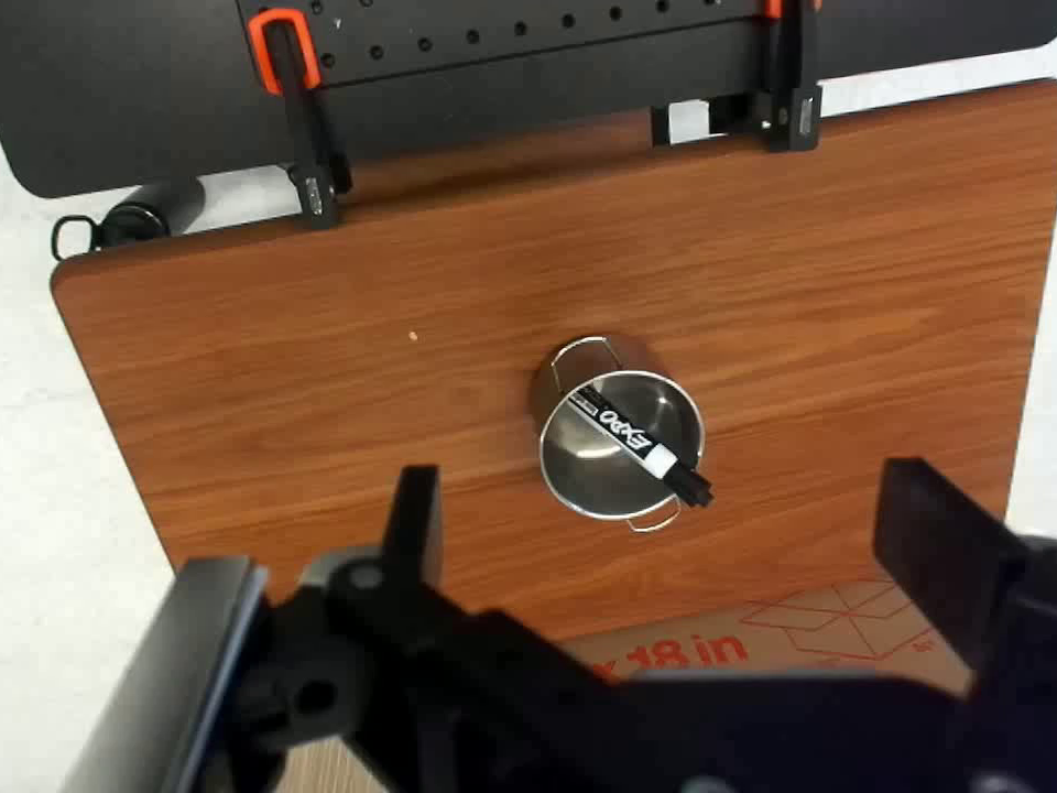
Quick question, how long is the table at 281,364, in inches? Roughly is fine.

24 in

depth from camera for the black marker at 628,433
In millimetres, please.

472 mm

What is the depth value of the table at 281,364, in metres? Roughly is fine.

0.49 m

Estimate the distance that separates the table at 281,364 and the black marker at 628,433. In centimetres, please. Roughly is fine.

21 cm

